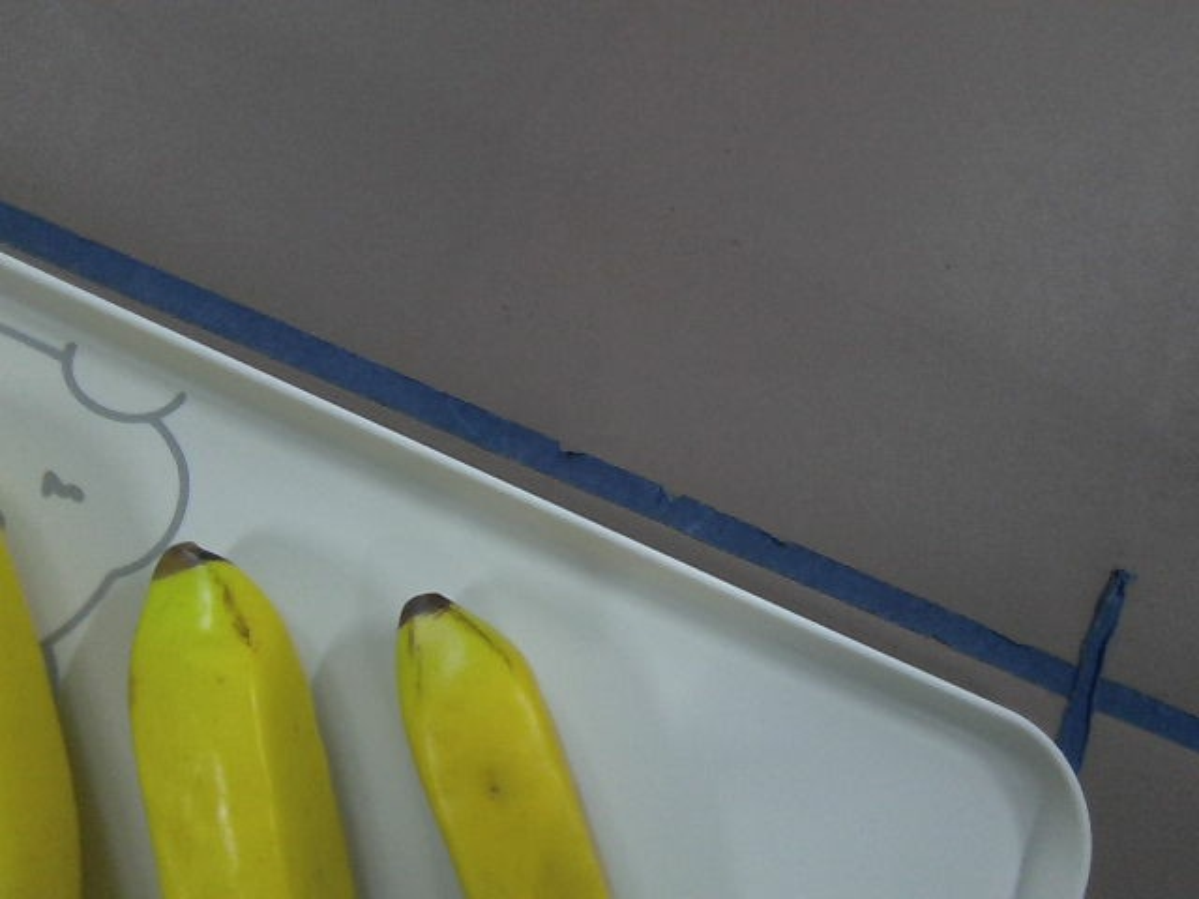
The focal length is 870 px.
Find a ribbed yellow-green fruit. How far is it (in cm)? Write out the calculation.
Location: (489, 757)
Edges: (422, 779), (556, 730)
Span in the image = sqrt((556 - 422)^2 + (779 - 730)^2) = 143 px
Physical span: about 3.1 cm
Depth = focal length * physical span / span in the image = 870 * 3.1 / 143 = 18.9 cm
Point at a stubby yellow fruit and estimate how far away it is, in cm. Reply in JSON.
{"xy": [40, 815], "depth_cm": 18.0}
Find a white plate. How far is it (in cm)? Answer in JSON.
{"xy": [759, 757], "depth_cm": 22.7}
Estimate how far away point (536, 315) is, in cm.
24.1
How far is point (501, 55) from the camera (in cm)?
25.3
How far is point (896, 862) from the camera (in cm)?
22.8
